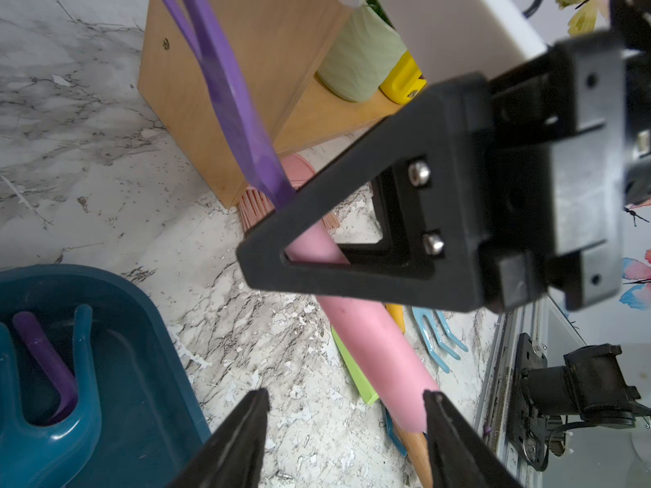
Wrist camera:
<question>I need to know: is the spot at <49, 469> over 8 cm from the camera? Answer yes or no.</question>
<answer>yes</answer>
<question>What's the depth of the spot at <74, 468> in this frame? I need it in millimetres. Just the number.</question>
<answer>162</answer>
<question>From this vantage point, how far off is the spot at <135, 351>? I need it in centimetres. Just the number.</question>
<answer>20.3</answer>
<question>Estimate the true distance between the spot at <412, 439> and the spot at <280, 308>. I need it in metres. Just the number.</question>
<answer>0.177</answer>
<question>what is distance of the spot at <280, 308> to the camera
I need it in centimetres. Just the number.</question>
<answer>28.2</answer>
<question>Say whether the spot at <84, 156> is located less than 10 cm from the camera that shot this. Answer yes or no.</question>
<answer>no</answer>
